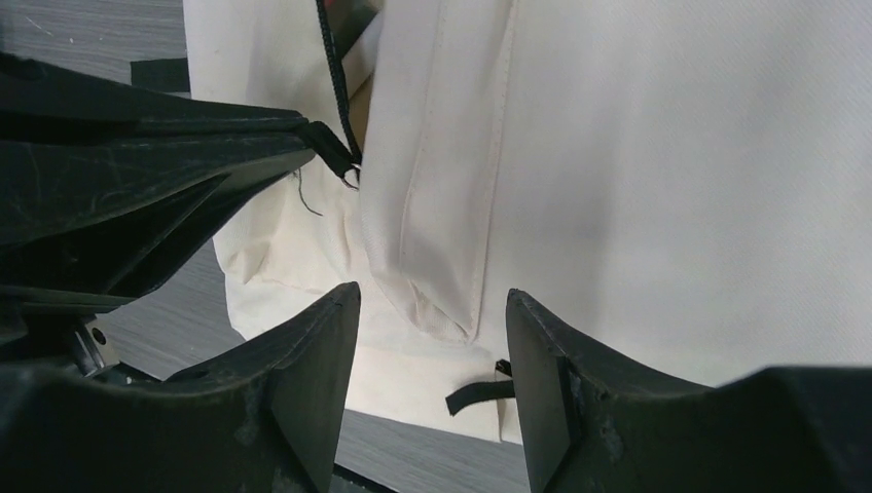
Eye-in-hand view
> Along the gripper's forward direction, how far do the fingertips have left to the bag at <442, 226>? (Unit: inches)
1.5 inches
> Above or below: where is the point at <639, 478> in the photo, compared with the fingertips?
below
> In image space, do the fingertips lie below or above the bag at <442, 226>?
below
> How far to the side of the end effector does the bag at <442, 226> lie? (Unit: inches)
0.2 inches right
